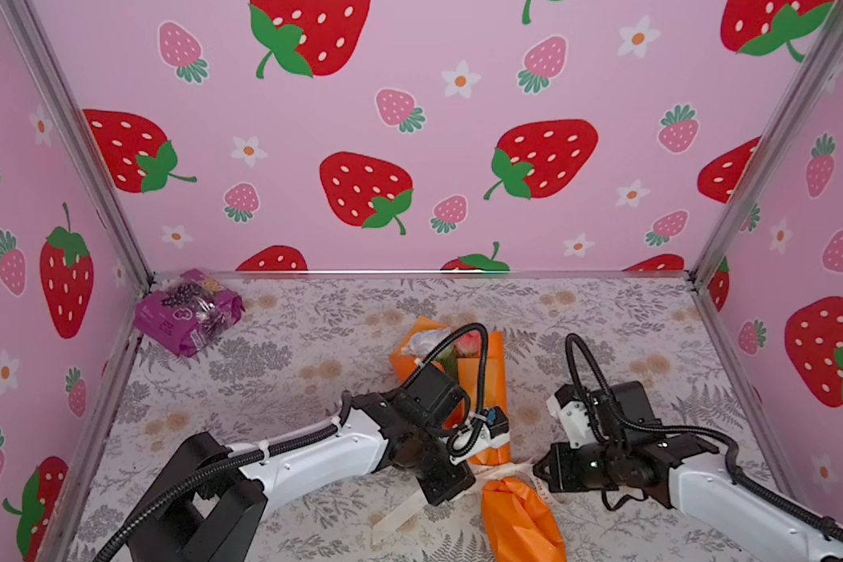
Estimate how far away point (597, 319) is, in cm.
117.1
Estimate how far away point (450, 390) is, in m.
0.720
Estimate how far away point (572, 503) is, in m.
0.922
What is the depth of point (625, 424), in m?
0.704
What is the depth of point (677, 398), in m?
1.053
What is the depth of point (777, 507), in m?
0.525
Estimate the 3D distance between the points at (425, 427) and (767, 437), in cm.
70.6
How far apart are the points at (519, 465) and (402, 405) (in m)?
0.275
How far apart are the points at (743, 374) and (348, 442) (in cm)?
91.4
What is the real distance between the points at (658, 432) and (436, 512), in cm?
36.4
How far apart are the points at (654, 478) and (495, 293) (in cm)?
62.9
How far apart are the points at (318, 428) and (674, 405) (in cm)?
73.6
